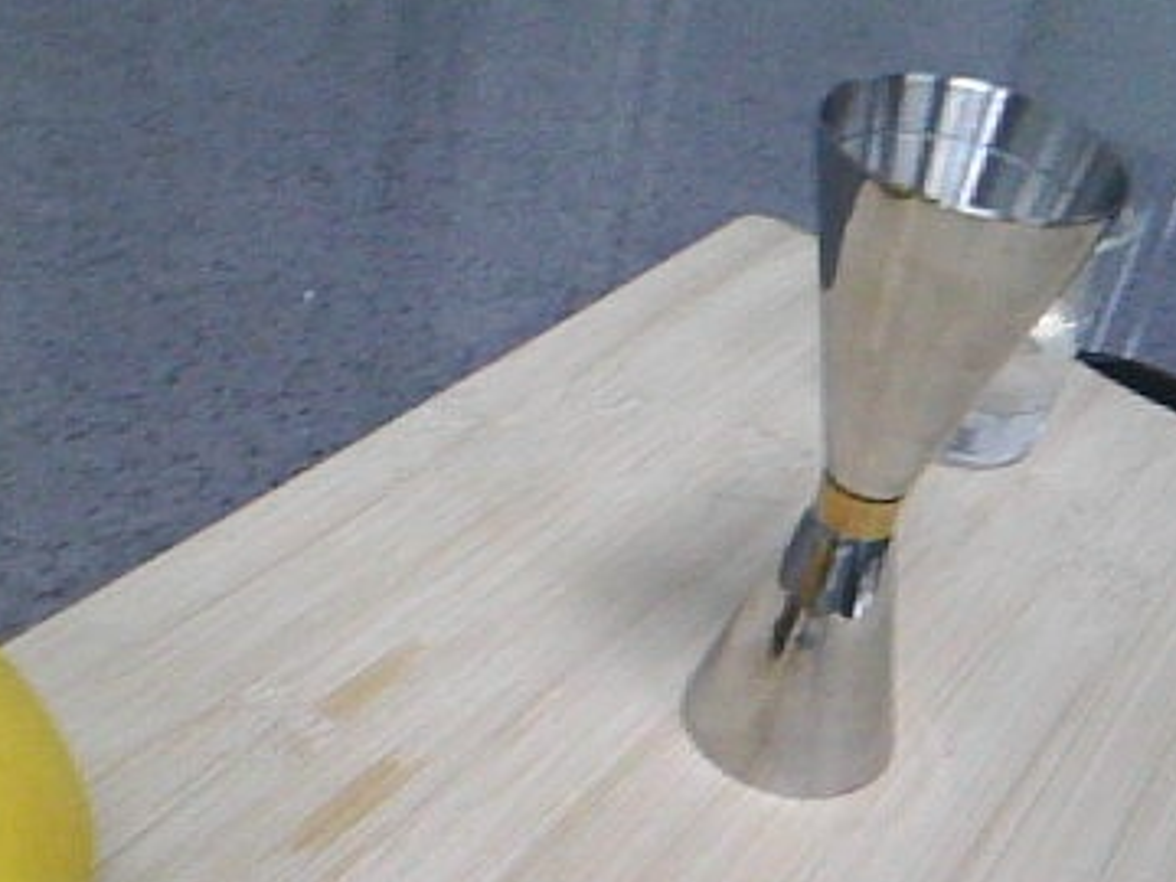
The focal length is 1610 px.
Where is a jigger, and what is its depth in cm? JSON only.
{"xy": [916, 148], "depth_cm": 24.4}
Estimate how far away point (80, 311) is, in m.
0.401
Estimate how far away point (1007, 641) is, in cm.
33.8
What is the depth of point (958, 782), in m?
0.302
